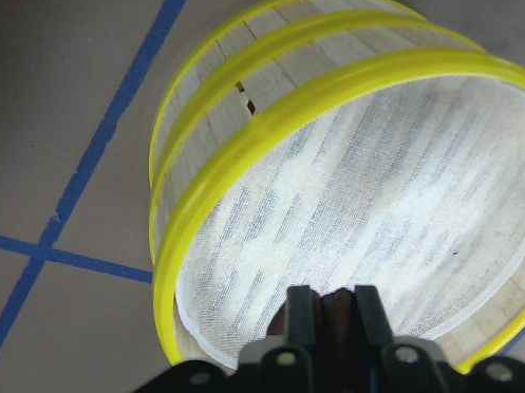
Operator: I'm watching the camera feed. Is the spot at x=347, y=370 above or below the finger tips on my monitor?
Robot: below
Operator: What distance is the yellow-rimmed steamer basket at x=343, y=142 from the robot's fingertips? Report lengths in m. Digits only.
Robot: 0.094
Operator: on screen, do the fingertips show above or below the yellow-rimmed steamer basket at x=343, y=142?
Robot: below
